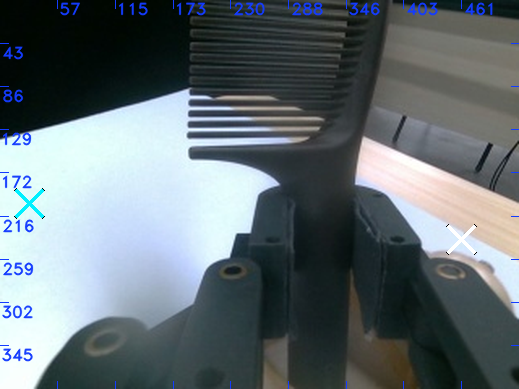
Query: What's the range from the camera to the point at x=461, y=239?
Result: The point at x=461, y=239 sits about 235 millimeters away.
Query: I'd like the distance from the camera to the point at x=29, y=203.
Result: It's 297 millimeters away.
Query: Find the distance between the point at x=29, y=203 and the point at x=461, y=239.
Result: The distance is about 332 millimeters.
